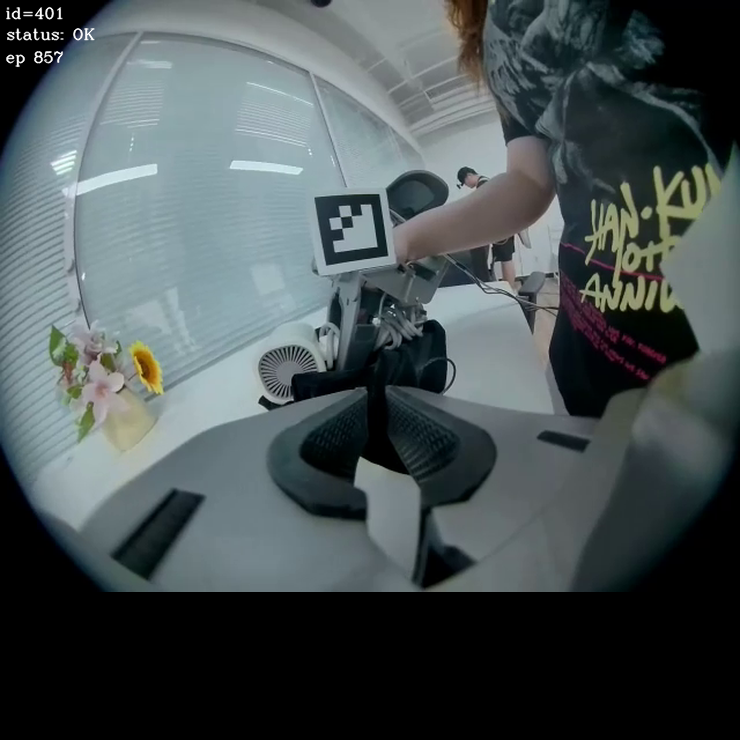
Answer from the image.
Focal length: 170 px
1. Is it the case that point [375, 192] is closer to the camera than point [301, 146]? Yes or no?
Yes.
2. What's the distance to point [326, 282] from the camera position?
0.700m.
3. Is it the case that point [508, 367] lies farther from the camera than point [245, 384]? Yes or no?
No.
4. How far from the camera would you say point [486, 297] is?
0.339m.
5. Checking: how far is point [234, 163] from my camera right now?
0.405m.
